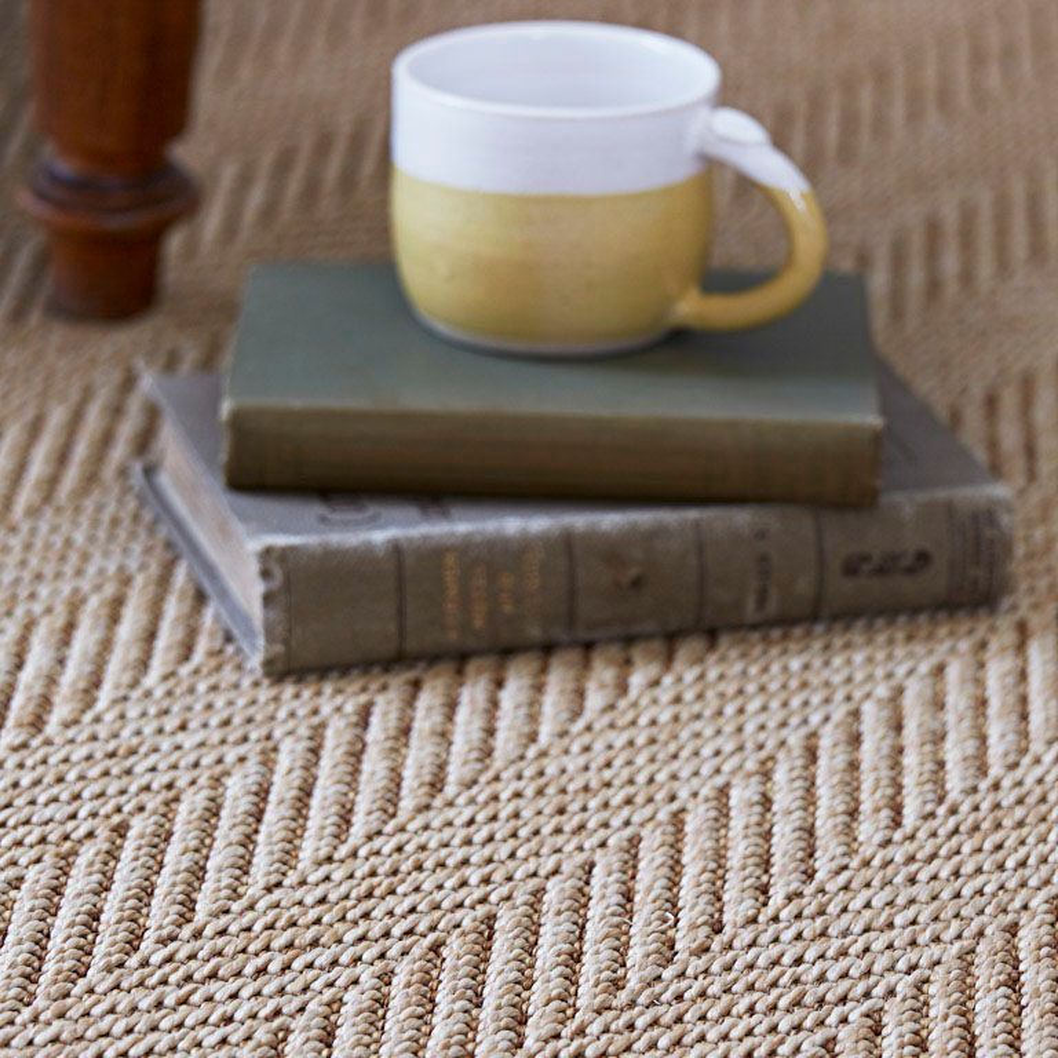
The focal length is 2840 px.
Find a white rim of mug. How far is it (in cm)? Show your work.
Pixel: (558, 110)
Edges: (393, 66), (718, 72)
Span in the image = √((718 - 393)² + (72 - 66)²) = 325 px
True span ≈ 9.0 cm
Depth = focal length · true span / span in the image = 2840 · 9.0 / 325 = 78.6 cm
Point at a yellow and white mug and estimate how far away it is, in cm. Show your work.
Pixel: (577, 188)
Edges: (396, 146), (825, 245)
Span in the image = √((825 - 396)² + (245 - 146)²) = 440 px
True span ≈ 12.1 cm
Depth = focal length · true span / span in the image = 2840 · 12.1 / 440 = 78.1 cm
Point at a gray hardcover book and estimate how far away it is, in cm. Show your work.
Pixel: (565, 553)
Edges: (186, 553), (1006, 546)
Span in the image = √((1006 - 186)² + (553 - 546)²) = 820 px
True span ≈ 21.7 cm
Depth = focal length · true span / span in the image = 2840 · 21.7 / 820 = 75.2 cm
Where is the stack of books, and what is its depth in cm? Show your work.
Pixel: (557, 484)
Edges: (137, 470), (1004, 491)
Span in the image = √((1004 - 137)² + (491 - 470)²) = 867 px
True span ≈ 23.1 cm
Depth = focal length · true span / span in the image = 2840 · 23.1 / 867 = 75.7 cm
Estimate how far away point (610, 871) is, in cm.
67.5
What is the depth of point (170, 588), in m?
0.774
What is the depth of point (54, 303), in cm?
93.8
